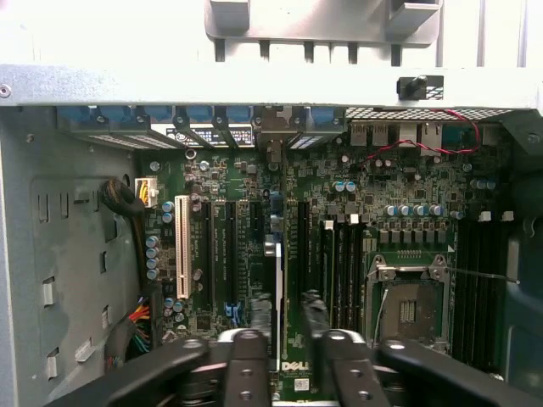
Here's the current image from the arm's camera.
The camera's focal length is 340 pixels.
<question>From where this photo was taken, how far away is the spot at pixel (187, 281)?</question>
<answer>Estimated at 27.6 cm.</answer>
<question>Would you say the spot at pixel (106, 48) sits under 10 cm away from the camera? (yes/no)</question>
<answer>no</answer>
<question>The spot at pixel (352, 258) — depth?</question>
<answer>Approximately 29.0 cm.</answer>
